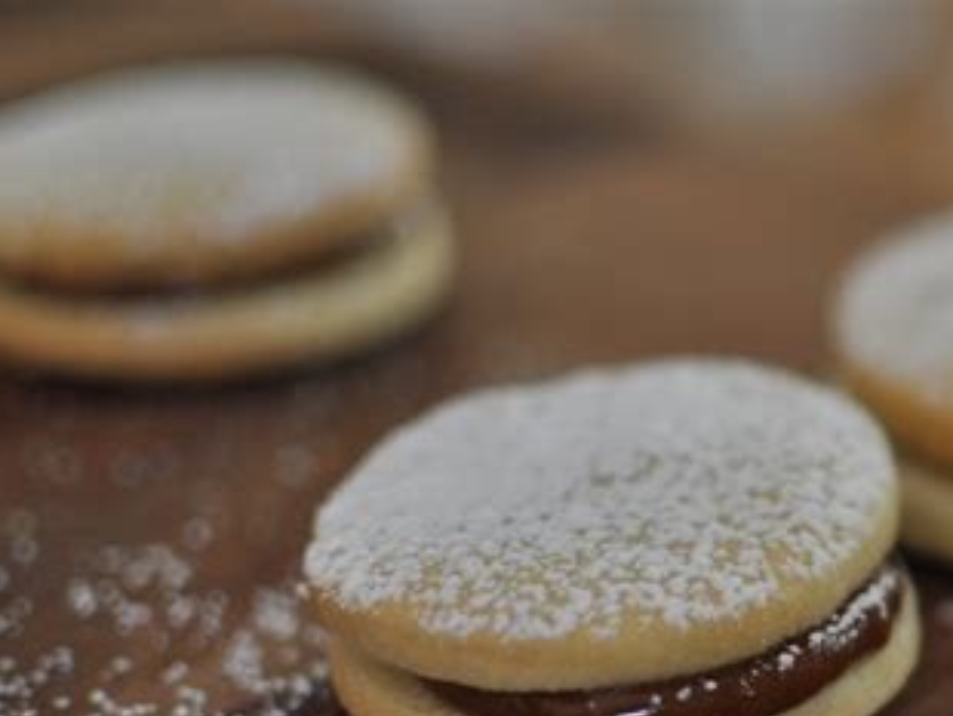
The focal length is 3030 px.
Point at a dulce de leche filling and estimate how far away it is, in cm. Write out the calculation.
Pixel: (699, 689)
Endpoints: (447, 702), (889, 634)
Span in pixels = sqrt((889 - 447)^2 + (702 - 634)^2) = 447 px
Real span ≈ 3.8 cm
Distance from the camera = focal length * real span / span in pixels = 3030 * 3.8 / 447 = 25.8 cm
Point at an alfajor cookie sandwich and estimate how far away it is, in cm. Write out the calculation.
Pixel: (619, 576)
Endpoints: (318, 606), (889, 551)
Span in pixels = sqrt((889 - 318)^2 + (606 - 551)^2) = 574 px
Real span ≈ 5.0 cm
Distance from the camera = focal length * real span / span in pixels = 3030 * 5.0 / 574 = 26.4 cm
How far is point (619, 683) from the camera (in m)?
0.258
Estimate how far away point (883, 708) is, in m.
0.275
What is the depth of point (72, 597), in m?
0.299
